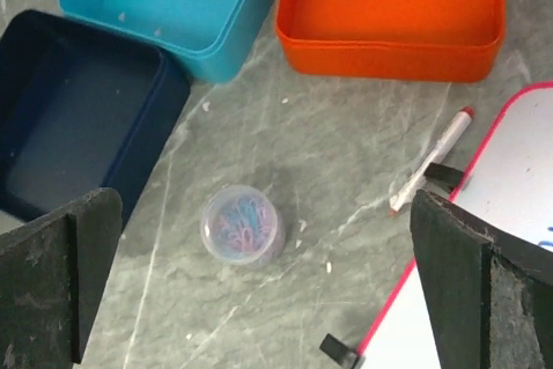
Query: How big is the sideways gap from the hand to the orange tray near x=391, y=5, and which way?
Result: 106 mm to the right.
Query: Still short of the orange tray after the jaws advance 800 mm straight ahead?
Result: No.
